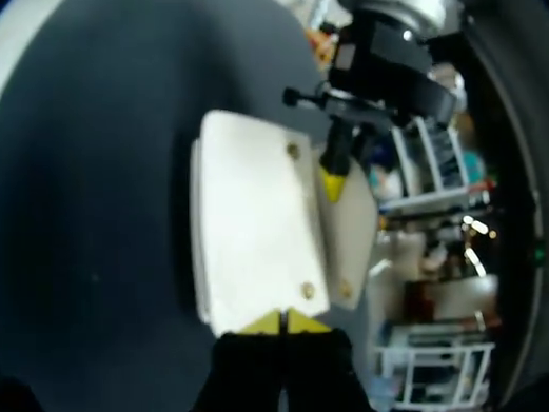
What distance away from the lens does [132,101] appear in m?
0.181

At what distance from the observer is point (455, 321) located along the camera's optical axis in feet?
6.729

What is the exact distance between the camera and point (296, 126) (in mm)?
414

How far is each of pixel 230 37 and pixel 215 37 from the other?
0.042m

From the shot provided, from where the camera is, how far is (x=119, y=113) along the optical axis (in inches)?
6.69

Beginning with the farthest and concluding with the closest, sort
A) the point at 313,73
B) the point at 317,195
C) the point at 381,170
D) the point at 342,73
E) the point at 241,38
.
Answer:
the point at 381,170, the point at 313,73, the point at 241,38, the point at 317,195, the point at 342,73

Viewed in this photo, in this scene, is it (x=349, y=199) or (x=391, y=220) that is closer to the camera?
(x=349, y=199)

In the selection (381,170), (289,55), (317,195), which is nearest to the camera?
(317,195)

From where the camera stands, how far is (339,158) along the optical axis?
202 mm

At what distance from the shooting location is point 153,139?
0.648ft

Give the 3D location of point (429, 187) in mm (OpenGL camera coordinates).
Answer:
(2040, 293, -2461)

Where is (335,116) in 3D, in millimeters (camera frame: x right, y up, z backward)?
(52, 79, -179)

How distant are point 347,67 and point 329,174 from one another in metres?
0.106

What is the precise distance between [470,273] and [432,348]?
1.619m

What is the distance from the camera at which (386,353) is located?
2652mm

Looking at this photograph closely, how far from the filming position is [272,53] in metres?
0.417

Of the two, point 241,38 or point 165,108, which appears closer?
point 165,108

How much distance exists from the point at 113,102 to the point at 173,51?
12.5cm

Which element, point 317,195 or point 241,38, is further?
point 241,38

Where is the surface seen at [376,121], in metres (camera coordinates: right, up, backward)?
(0.088, 0.076, -0.173)

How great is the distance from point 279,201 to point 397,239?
3994 mm

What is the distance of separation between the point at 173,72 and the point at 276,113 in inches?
7.70

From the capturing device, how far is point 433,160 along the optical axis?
2.076 m
